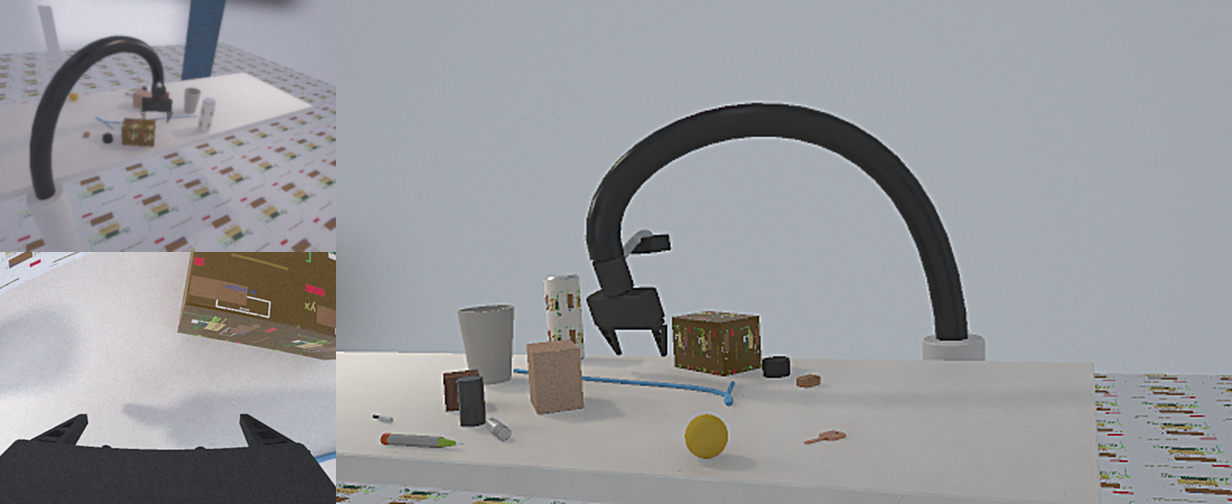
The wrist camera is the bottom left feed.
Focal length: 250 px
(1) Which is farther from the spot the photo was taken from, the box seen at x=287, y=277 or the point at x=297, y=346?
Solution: point at x=297, y=346
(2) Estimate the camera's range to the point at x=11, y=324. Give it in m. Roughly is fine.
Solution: 0.16
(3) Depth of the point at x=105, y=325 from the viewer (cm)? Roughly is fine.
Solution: 16
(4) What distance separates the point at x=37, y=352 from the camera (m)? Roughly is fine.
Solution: 0.16
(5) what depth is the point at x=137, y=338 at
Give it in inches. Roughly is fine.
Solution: 6
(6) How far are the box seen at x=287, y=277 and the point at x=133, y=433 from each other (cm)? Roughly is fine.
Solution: 13
